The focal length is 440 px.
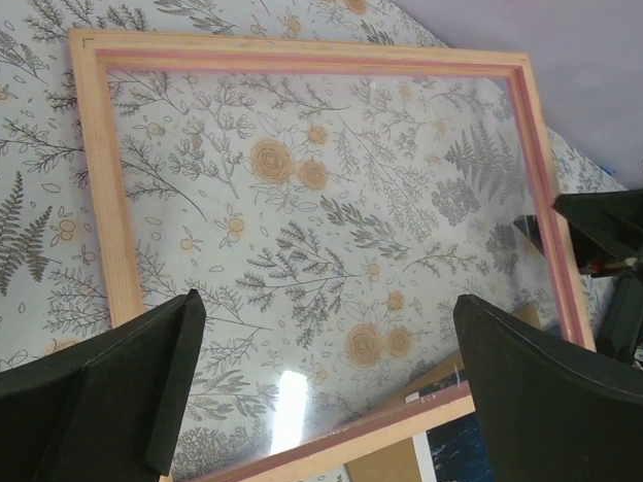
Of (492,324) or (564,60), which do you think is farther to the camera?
(564,60)

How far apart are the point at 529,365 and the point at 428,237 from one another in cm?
37.5

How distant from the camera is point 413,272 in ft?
1.447

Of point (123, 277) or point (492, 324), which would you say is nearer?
point (492, 324)

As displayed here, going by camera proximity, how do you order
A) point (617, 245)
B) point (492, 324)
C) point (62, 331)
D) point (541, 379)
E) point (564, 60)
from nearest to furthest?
point (541, 379) < point (492, 324) < point (62, 331) < point (617, 245) < point (564, 60)

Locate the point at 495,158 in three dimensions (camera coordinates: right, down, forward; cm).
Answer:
(21.4, -10.2, 53.7)

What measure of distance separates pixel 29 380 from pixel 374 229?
36.5 centimetres

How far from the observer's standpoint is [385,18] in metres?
0.476

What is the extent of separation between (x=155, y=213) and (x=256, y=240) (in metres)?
0.080

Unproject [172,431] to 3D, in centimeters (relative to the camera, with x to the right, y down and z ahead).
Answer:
(-4.1, 5.2, 12.1)

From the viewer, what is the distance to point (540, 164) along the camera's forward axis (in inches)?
17.60

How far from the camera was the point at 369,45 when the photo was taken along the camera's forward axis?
42.4 cm

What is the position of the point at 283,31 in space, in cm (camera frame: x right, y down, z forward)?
(-3.4, -19.2, 40.6)

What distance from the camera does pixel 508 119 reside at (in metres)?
0.563

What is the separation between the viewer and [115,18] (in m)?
0.333

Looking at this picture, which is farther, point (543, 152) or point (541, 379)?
point (543, 152)

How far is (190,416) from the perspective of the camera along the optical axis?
1.036ft

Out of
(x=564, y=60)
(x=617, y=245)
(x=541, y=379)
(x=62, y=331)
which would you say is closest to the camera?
(x=541, y=379)

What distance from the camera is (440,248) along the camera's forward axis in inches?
18.31

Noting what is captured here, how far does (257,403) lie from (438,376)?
0.619 feet

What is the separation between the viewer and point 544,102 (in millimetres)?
578

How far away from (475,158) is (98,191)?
1.313 feet

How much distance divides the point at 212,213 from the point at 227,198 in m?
0.018
